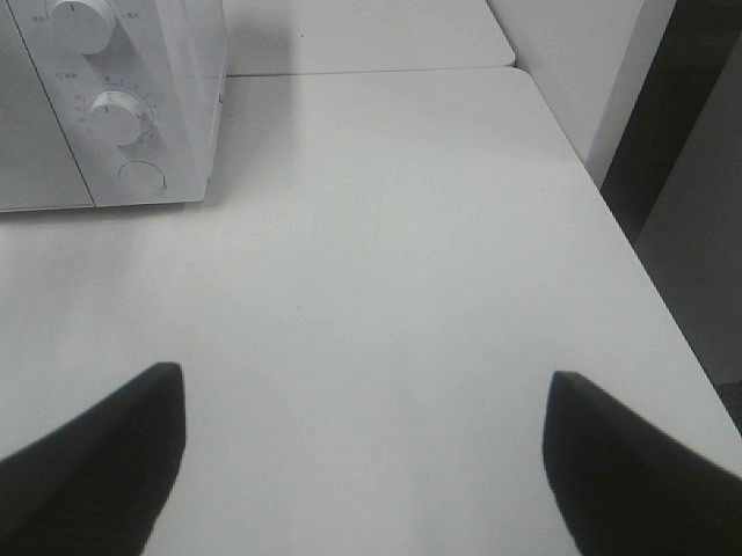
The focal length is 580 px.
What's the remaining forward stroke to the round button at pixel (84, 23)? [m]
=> Roughly 0.304 meters ahead of the tips.
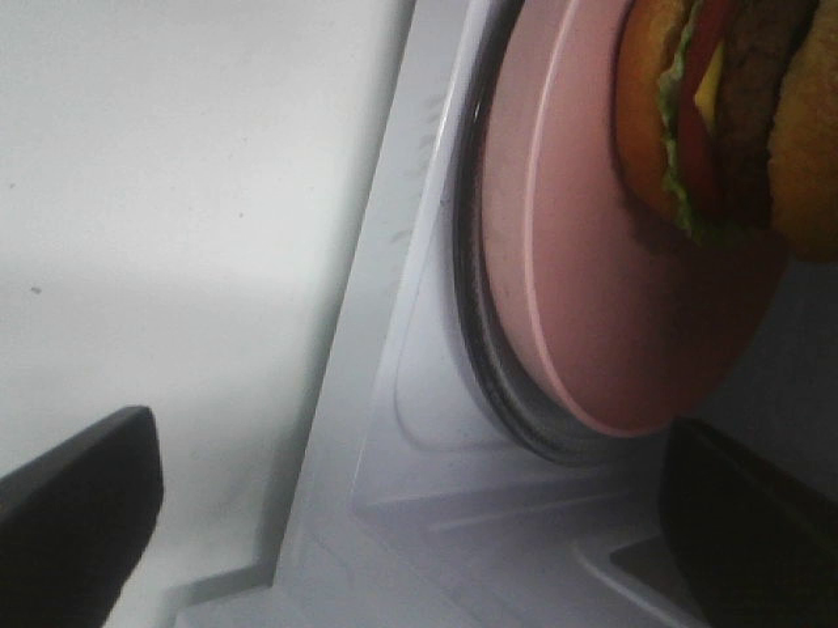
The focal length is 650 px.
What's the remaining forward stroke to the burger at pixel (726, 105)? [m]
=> Roughly 0.115 meters ahead of the tips.
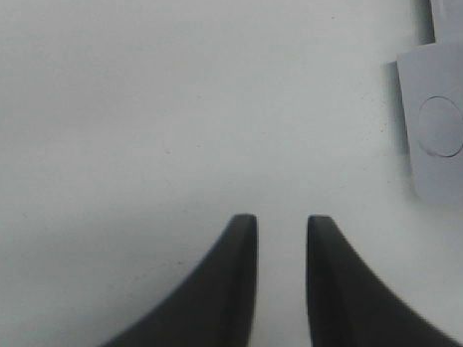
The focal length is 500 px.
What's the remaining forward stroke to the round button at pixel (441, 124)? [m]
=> Roughly 0.161 meters ahead of the tips.
